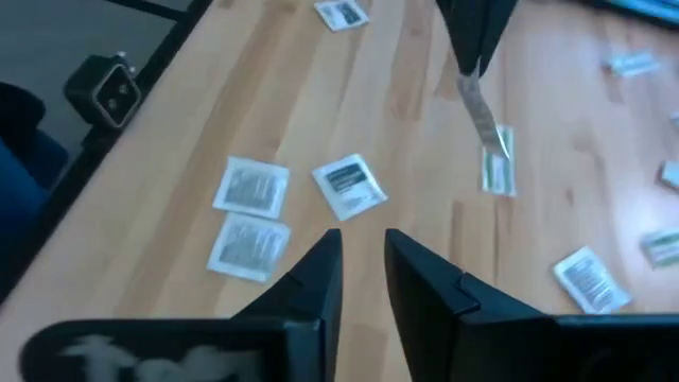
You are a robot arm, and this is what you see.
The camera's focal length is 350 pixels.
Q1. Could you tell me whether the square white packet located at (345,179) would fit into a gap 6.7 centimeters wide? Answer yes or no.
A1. Yes.

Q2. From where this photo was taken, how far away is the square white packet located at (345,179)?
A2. 32.9 centimeters.

